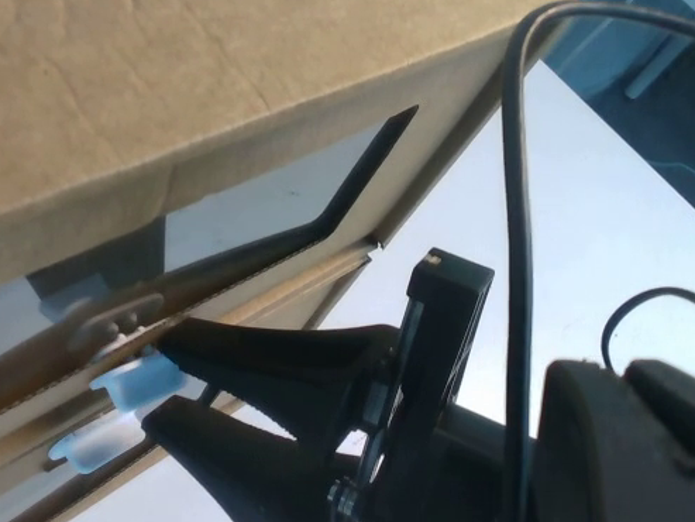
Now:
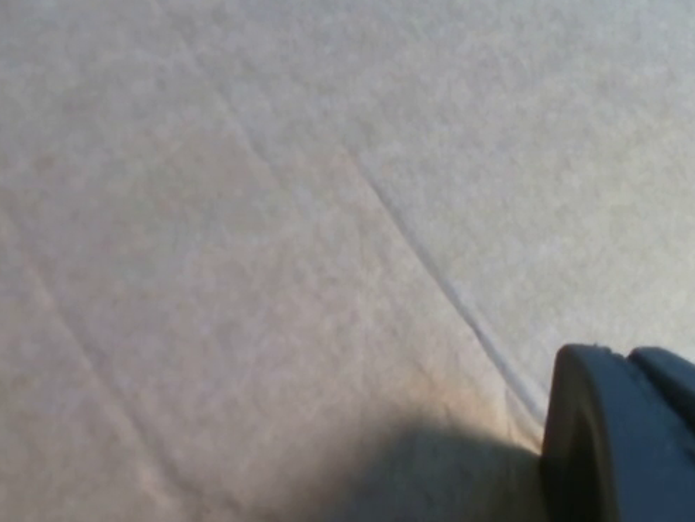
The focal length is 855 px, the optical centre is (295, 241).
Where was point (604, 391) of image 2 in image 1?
on the gripper
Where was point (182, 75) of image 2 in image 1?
out of view
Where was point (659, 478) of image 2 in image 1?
on the gripper
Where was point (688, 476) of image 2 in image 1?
on the gripper
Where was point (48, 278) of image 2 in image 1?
out of view
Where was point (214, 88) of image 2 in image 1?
out of view
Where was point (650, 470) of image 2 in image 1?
on the gripper
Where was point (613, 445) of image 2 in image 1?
on the gripper
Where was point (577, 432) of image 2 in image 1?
on the gripper
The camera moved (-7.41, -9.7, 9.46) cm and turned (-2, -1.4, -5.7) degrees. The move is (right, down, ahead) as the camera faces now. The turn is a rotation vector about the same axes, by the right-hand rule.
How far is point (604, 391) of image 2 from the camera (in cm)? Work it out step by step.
In image 1: it moves with the camera, so can't triangulate
Depth by eye: about 9.9 cm
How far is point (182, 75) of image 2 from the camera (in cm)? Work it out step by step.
In image 1: out of view, so can't triangulate
Depth by eye: about 14.4 cm
